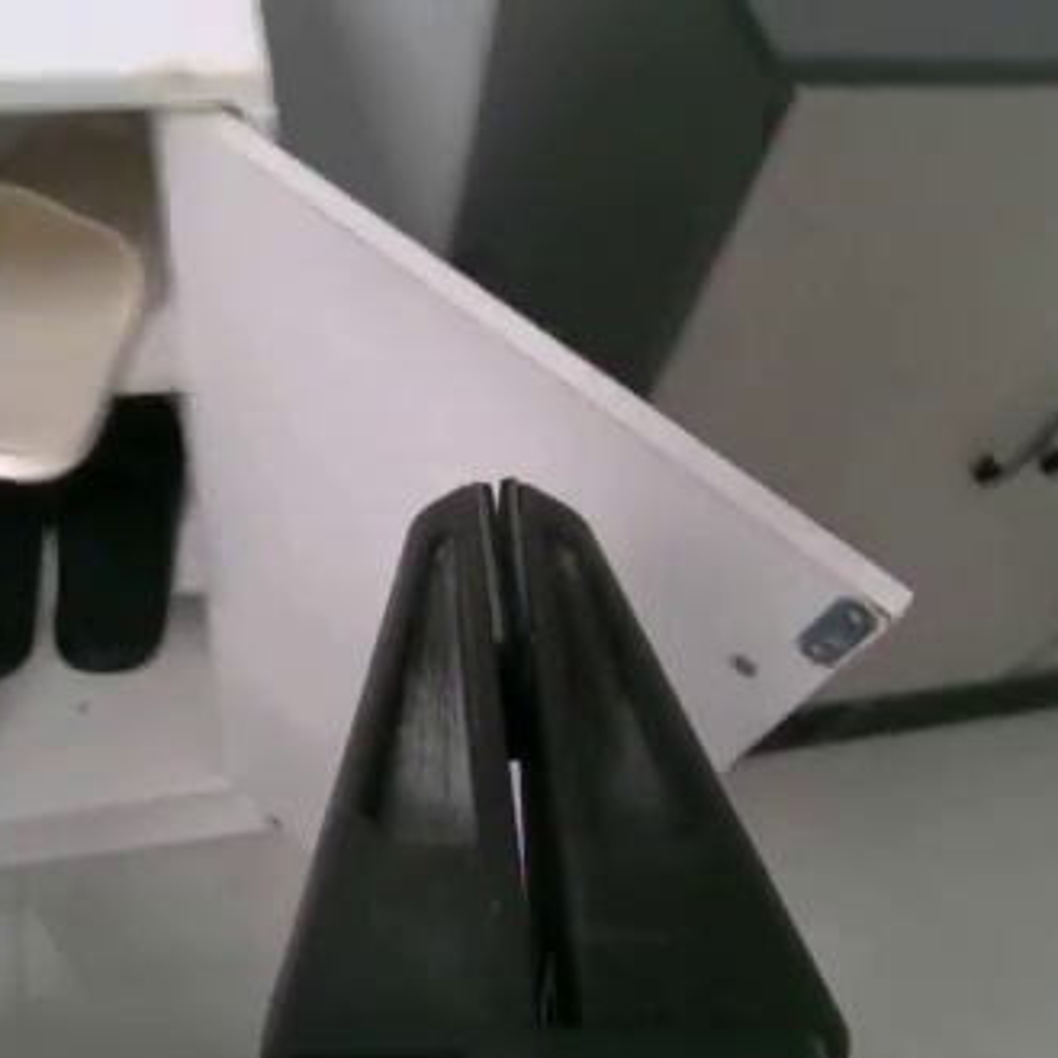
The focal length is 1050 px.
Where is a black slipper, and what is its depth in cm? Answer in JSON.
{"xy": [130, 551], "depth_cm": 77.6}
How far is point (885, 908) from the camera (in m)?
1.156
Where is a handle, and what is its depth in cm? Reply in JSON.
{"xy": [995, 467], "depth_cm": 66.0}
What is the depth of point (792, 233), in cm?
44.9
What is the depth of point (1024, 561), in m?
0.800
